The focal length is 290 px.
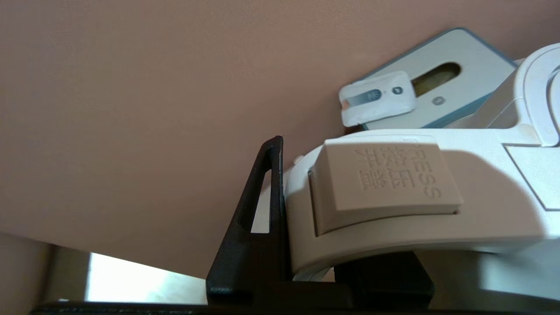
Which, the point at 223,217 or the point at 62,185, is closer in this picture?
the point at 62,185

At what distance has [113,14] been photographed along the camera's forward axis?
0.817ft

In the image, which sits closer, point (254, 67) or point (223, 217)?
point (254, 67)

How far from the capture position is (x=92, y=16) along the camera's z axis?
0.808 feet

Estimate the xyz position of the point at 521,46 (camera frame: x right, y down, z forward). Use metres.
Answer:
(0.372, -0.178, 0.436)

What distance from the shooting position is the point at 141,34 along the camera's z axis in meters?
0.268

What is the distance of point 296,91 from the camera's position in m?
0.372

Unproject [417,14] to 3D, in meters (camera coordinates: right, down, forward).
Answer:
(0.165, -0.177, 0.339)

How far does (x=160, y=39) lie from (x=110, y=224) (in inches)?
13.34

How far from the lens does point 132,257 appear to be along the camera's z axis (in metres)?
0.573

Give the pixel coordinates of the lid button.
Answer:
(384, 183)

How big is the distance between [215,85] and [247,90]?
0.040 meters

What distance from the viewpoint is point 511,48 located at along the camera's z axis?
435 millimetres

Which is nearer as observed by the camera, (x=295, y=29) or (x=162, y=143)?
(x=295, y=29)

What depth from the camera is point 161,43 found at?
0.279 metres

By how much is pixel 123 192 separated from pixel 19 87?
0.192m

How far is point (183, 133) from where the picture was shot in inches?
14.61

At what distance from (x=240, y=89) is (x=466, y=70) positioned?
10.38 inches
